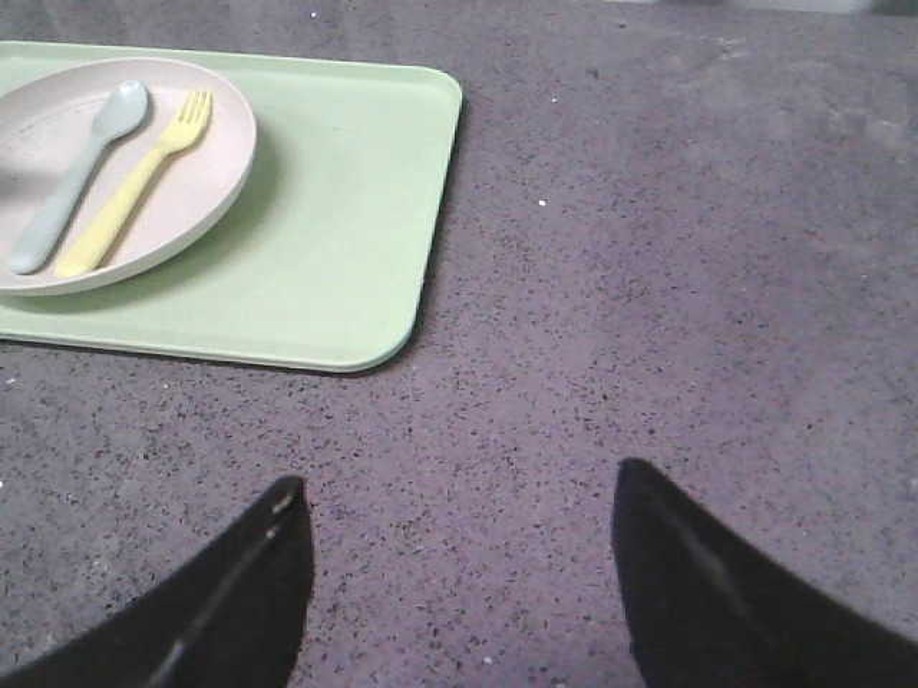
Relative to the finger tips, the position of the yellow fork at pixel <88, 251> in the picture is higher.
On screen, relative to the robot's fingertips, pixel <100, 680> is lower.
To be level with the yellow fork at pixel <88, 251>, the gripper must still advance 29.4 centimetres.
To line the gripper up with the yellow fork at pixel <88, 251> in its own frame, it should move 21.3 centimetres left and 3.1 centimetres down.
